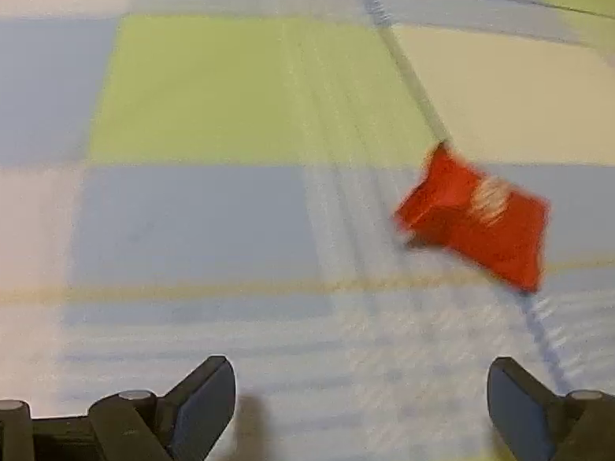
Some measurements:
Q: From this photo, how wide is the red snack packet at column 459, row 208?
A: That'd be about 36 millimeters.
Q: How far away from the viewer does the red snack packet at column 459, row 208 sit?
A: Close to 228 millimeters.
